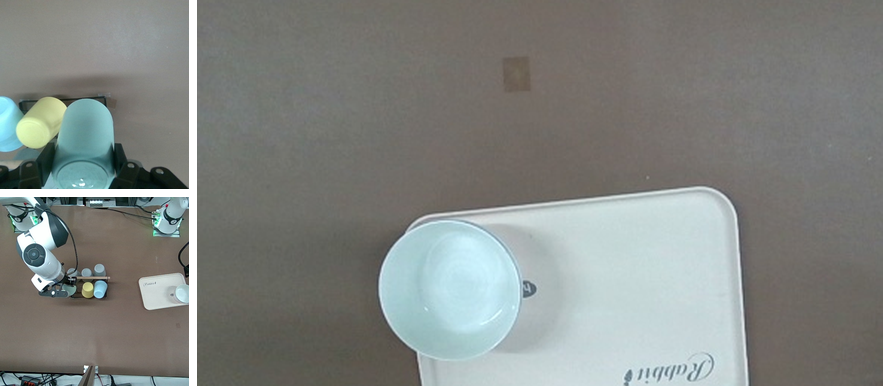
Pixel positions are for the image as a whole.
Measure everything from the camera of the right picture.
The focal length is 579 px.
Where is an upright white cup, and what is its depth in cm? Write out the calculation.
Location: (453, 287)
Opposite edges: (378, 290), (519, 290)
Span in pixels = 519 - 378 = 141 px
Physical span: about 11.7 cm
Distance = focal length * physical span / span in pixels = 579 * 11.7 / 141 = 48.0 cm
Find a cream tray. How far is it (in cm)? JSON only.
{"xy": [635, 316], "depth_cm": 53.9}
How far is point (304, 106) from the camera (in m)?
0.519
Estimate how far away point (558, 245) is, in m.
0.531
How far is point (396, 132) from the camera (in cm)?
52.1
